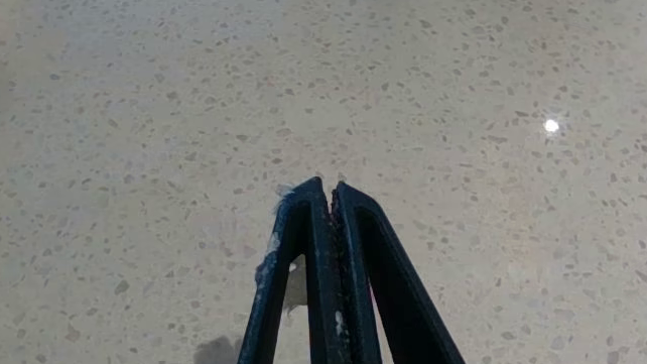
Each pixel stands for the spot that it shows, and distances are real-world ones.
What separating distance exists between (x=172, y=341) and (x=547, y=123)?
165mm

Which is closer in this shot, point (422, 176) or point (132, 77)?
point (422, 176)

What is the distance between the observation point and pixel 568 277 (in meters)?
0.226

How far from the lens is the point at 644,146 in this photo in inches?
10.28

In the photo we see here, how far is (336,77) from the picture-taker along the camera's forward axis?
0.277m

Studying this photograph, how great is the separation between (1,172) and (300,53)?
0.428 ft

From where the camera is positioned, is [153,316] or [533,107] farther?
[533,107]

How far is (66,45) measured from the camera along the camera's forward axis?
28.2 centimetres

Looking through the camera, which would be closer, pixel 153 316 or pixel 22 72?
pixel 153 316

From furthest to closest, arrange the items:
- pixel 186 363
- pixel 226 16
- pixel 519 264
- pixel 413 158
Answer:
1. pixel 226 16
2. pixel 413 158
3. pixel 519 264
4. pixel 186 363

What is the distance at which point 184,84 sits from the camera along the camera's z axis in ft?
0.890

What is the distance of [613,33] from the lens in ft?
0.979

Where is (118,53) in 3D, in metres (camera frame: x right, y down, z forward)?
(-0.088, -0.055, 0.280)

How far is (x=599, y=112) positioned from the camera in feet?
0.889

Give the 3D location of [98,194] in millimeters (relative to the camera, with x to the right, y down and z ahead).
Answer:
(-84, 4, 238)

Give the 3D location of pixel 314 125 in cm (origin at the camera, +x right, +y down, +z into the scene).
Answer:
(-0.4, -2.2, 26.1)

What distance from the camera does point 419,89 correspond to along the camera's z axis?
0.275m

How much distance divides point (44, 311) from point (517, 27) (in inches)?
8.88

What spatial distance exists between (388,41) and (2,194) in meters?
0.169

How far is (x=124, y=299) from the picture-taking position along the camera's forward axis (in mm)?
213

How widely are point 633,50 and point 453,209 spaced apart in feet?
0.387

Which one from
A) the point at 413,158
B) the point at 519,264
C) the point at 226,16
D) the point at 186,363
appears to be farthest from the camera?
the point at 226,16

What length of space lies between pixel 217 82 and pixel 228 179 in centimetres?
5.0
